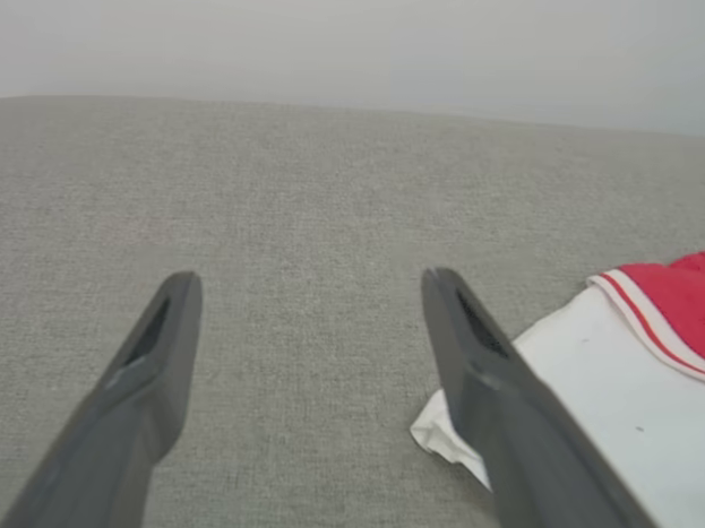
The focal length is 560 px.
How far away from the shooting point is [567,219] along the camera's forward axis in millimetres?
312

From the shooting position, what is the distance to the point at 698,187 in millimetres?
353

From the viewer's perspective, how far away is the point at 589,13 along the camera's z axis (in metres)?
0.531

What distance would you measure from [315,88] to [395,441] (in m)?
0.431

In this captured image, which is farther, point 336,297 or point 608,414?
point 336,297

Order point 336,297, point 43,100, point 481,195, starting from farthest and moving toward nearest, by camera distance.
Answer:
1. point 43,100
2. point 481,195
3. point 336,297

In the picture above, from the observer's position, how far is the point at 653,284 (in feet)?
0.859

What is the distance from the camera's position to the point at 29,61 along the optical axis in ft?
1.703

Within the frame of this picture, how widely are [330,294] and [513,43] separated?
410mm

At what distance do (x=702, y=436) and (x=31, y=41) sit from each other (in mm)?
596

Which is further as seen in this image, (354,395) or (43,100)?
(43,100)

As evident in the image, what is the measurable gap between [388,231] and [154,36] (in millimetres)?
366

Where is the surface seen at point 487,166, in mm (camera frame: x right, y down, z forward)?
(84, -61, 349)

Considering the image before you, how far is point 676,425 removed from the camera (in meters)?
0.210

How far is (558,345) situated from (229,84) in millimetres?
434

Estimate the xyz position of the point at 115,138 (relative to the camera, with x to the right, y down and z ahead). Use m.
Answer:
(-0.152, -0.080, 0.345)

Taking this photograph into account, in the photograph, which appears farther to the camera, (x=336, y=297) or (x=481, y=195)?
(x=481, y=195)

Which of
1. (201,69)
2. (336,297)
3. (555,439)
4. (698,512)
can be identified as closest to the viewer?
(555,439)

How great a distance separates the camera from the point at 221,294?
250 millimetres

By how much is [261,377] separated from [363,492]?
0.057 m

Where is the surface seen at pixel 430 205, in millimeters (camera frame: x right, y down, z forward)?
(43, -33, 312)

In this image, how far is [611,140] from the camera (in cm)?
39.5

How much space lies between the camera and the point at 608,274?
0.268 metres
